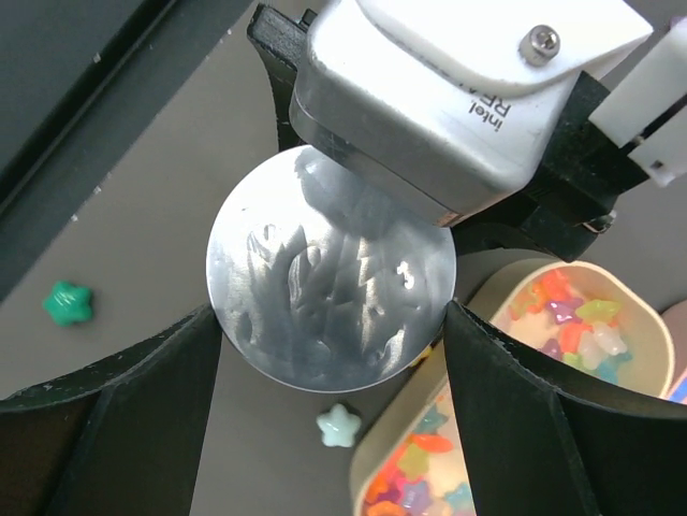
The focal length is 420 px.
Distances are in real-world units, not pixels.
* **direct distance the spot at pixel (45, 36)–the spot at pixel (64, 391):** 8.7in
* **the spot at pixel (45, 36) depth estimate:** 8.4in
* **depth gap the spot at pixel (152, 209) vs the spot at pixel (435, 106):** 6.5in
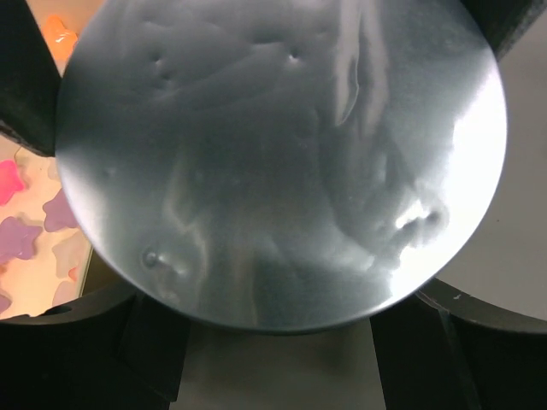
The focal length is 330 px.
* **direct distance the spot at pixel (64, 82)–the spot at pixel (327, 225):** 2.3in
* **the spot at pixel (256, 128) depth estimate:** 2.5in
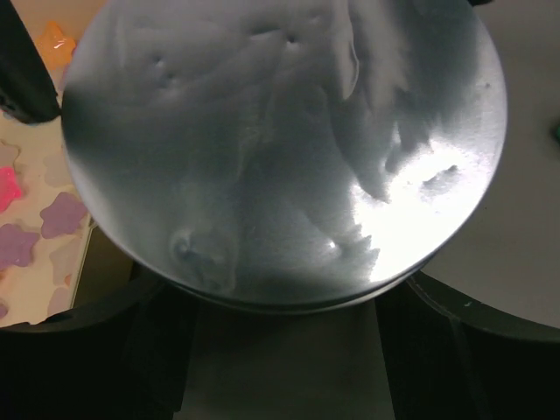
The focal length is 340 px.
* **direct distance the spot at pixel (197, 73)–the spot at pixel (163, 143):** 0.6in
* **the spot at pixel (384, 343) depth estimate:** 4.7in
